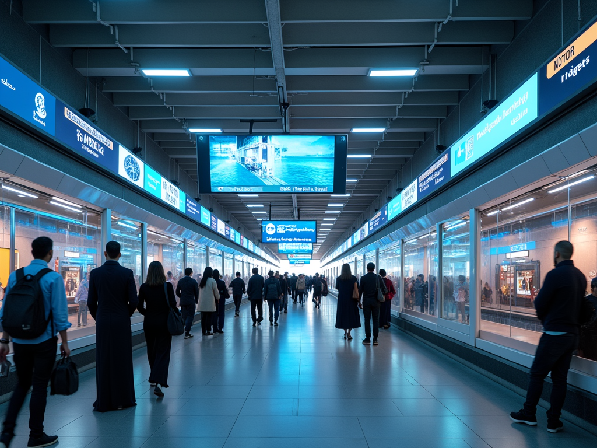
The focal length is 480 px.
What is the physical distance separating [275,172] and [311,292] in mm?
36769

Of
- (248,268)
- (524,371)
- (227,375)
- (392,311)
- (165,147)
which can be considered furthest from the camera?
(248,268)

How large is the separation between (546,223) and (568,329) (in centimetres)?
190

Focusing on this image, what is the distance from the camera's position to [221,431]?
4.10 meters

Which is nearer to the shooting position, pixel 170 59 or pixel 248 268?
pixel 170 59

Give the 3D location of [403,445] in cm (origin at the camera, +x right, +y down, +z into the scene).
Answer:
(82, 173, 375)

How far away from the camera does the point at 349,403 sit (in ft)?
16.4

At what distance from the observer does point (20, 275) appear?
374 centimetres

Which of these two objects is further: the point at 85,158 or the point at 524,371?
the point at 85,158

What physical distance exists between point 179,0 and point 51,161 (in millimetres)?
2595

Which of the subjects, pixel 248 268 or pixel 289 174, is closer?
pixel 289 174

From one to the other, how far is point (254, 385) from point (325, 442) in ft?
6.96

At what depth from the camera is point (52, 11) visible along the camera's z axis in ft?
18.5

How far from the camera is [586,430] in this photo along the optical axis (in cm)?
416

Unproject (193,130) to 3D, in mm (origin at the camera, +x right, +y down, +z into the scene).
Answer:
(-2234, -1987, 10195)

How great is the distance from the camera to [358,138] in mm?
10797

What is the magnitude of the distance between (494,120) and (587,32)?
7.49 feet

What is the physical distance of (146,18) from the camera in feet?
18.7

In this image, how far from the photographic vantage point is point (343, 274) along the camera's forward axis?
31.5 feet

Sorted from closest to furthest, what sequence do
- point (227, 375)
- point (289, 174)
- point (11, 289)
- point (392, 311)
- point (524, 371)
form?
point (11, 289), point (524, 371), point (227, 375), point (289, 174), point (392, 311)

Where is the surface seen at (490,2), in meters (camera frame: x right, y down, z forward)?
(2.23, -2.57, 5.59)

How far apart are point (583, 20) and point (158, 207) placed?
898cm

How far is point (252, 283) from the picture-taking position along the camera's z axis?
12312 millimetres
